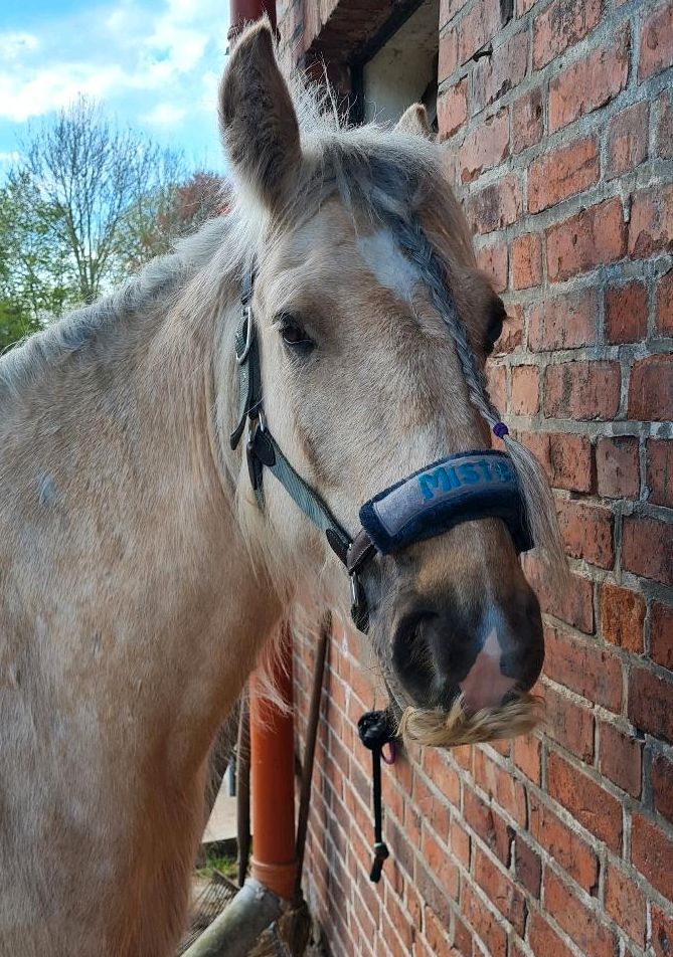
**Grasp planning: width of the metal pipe located at x=274, y=775? Give it in feet. Use a full sentence.**
The width across the metal pipe located at x=274, y=775 works out to 0.3 feet.

**How broad is the halter located at x=389, y=506? Give it in feet. Use a full sentence.**
For the halter located at x=389, y=506, the width is 0.9 feet.

**What's the length of the vector from the metal pipe located at x=274, y=775 to the red brick located at x=590, y=82? Give it in feet. Use a full sentence.**
Taking depth into account, the metal pipe located at x=274, y=775 and the red brick located at x=590, y=82 are 6.1 feet apart.

**dist the halter located at x=389, y=506 to the black rope located at x=375, y=742? Give it in feet. Use a full sentence.**
The distance from the halter located at x=389, y=506 to the black rope located at x=375, y=742 is 2.8 feet.

**What's the distance to the red brick located at x=590, y=82 from the camera position? Give it in feet. Use a full sentence.**
The distance from the camera to the red brick located at x=590, y=82 is 4.7 feet.

